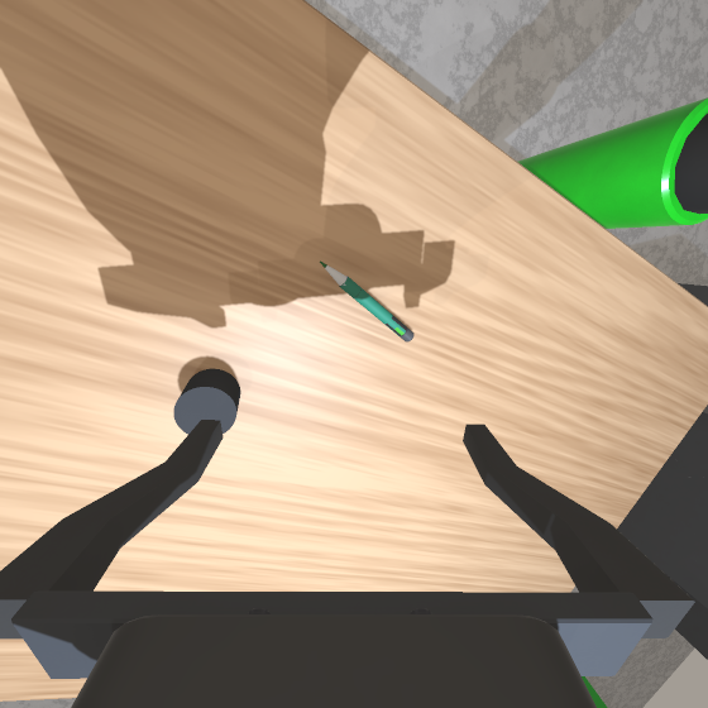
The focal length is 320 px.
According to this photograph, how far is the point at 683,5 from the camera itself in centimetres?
100.7

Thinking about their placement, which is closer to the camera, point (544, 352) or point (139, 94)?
point (139, 94)

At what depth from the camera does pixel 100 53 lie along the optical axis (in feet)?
0.519

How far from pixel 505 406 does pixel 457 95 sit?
1035 millimetres

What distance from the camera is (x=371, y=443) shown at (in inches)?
10.80

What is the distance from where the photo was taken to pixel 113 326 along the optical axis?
0.198 metres

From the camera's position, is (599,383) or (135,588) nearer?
(135,588)

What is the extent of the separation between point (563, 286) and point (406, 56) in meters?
0.962

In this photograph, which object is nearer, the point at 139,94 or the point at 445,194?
the point at 139,94

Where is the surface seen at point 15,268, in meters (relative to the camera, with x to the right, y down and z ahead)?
(-0.189, -0.048, 0.177)

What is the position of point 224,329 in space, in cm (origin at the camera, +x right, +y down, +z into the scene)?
(-8.8, -1.7, 21.5)

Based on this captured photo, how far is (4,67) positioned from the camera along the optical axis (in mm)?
152

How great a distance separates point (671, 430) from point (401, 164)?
1.444 ft

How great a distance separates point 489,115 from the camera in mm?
968

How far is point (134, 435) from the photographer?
8.75 inches

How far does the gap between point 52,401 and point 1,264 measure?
84 millimetres

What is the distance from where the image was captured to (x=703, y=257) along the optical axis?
136.8 cm

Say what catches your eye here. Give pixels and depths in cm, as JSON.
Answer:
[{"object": "cap", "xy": [207, 400], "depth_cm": 19.6}, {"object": "pen", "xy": [369, 304], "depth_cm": 22.4}]
